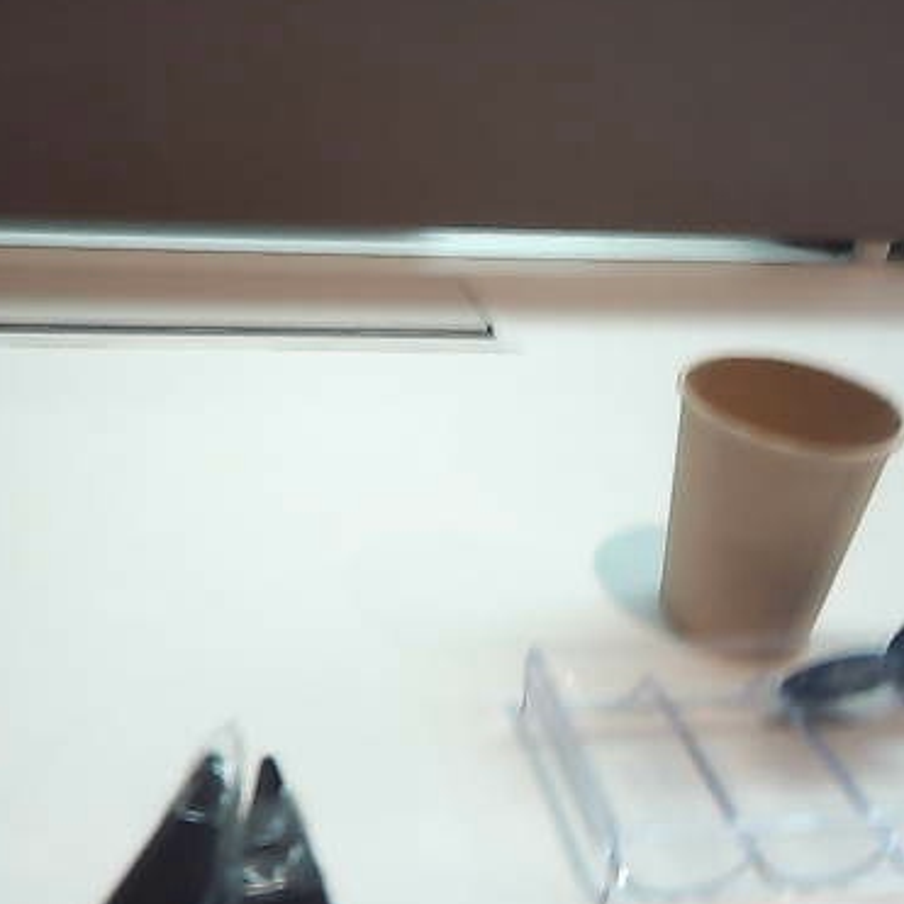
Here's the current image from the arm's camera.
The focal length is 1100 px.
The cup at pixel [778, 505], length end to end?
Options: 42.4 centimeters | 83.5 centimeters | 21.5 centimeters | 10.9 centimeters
10.9 centimeters
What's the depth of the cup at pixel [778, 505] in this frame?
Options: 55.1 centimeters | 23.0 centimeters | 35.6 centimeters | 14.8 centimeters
35.6 centimeters
